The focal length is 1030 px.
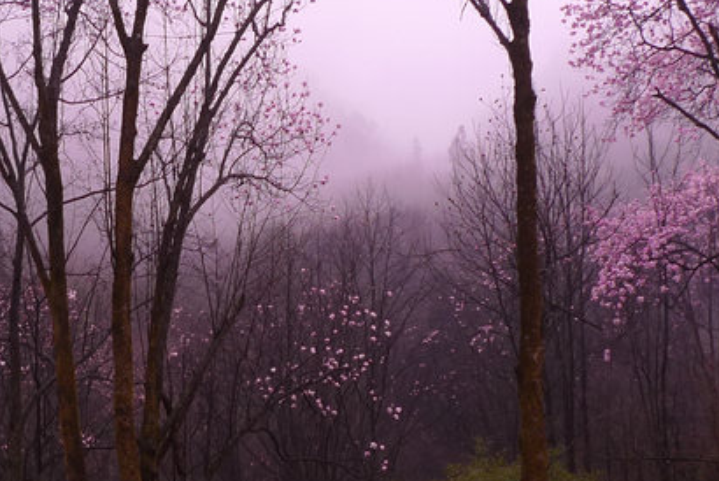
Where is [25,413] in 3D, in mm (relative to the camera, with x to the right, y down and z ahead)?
(-3984, 2078, 11876)

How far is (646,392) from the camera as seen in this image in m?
23.4

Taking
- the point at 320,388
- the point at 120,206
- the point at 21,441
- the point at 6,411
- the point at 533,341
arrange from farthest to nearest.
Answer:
1. the point at 320,388
2. the point at 6,411
3. the point at 21,441
4. the point at 533,341
5. the point at 120,206

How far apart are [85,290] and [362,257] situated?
8.03m

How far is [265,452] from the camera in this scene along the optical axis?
814 inches

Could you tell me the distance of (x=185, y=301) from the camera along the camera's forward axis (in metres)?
16.3

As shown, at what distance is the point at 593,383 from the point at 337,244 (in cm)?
936

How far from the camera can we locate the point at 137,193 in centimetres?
936

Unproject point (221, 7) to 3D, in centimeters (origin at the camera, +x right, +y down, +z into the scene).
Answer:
(-113, -189, 836)

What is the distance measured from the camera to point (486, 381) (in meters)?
26.3

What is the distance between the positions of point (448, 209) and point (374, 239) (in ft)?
9.15

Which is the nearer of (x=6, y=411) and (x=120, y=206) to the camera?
(x=120, y=206)

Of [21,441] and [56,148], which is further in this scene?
[21,441]

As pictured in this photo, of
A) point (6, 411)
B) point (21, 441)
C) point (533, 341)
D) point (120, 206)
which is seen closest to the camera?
point (120, 206)

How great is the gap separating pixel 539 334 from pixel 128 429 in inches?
151

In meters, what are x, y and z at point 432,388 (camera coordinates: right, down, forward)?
(1.57, 3.40, 24.31)

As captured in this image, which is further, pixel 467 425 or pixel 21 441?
pixel 467 425

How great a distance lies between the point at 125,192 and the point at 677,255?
14507mm

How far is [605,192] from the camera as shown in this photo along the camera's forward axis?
2324 cm

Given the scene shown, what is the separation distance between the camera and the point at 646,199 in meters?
23.8

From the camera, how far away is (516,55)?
9.79 metres

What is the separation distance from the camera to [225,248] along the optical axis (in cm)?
1283

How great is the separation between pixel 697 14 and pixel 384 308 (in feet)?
34.9
